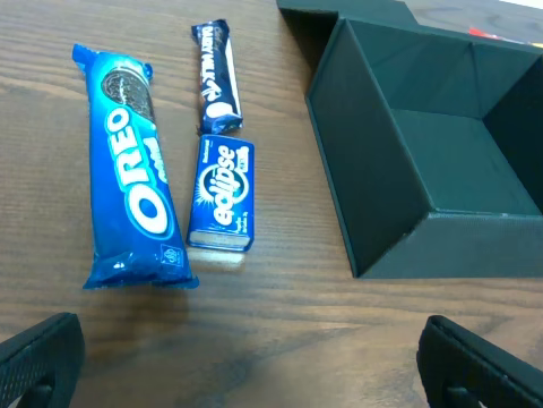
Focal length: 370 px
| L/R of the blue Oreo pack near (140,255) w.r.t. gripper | Left. |
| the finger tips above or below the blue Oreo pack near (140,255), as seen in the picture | Below. |
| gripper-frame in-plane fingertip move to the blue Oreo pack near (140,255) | 5.2 centimetres to the left; 2.9 centimetres down. |
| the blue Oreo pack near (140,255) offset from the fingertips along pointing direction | 8.0 centimetres. |
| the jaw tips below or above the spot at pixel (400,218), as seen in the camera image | Below. |
